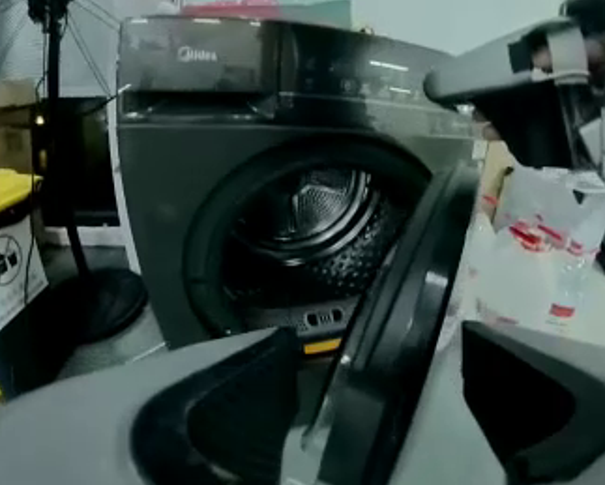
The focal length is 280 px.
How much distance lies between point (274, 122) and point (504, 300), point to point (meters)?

Straight line: 0.864 meters.

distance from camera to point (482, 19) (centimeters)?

Looks like 89.9 centimeters.

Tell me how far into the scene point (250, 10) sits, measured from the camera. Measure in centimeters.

The depth is 29.0 centimeters.

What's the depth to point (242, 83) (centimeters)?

Approximately 31.2 centimeters.

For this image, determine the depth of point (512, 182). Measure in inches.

49.4 inches or so.

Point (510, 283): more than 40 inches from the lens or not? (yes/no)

no

